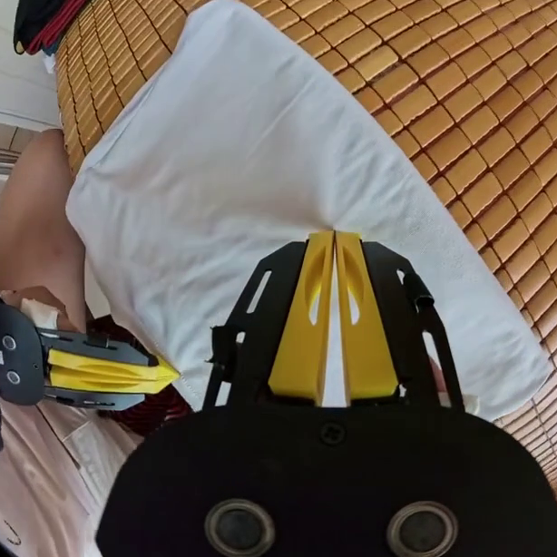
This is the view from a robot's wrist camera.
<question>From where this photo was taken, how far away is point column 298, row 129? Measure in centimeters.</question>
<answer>15.0</answer>
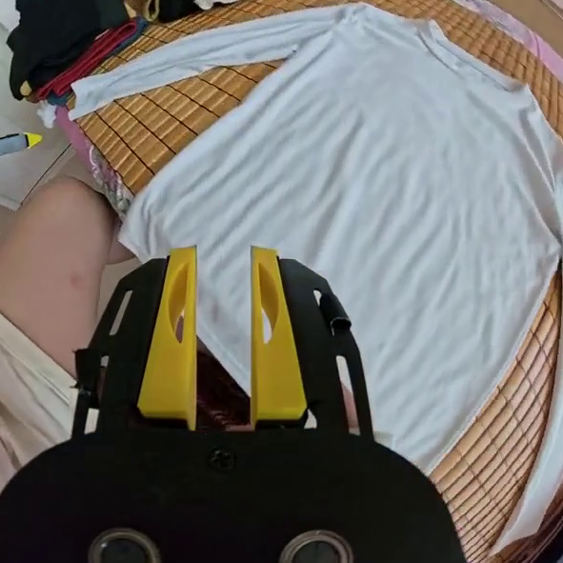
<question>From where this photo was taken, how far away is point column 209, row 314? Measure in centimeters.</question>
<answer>24.8</answer>
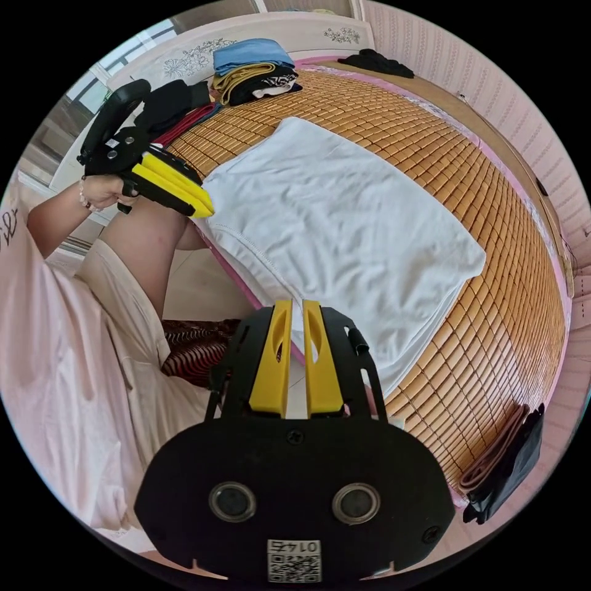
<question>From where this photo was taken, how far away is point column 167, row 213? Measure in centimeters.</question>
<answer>26.4</answer>
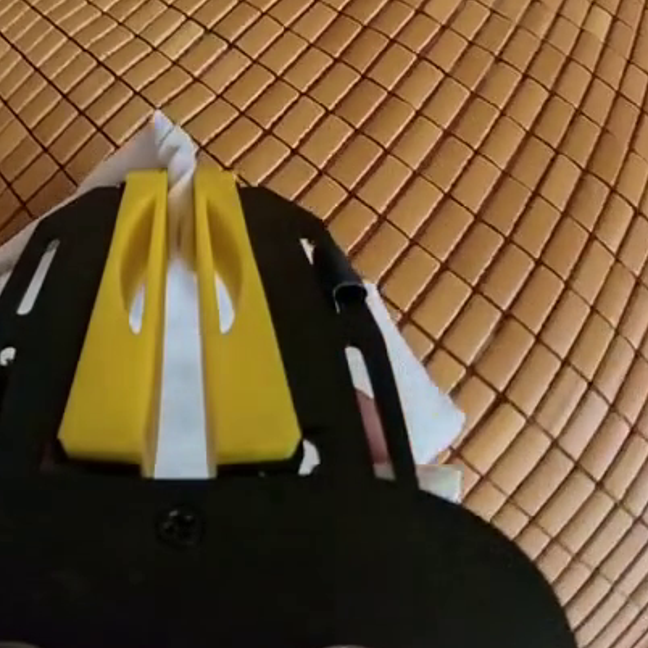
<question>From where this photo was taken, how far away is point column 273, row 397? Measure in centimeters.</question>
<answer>7.2</answer>
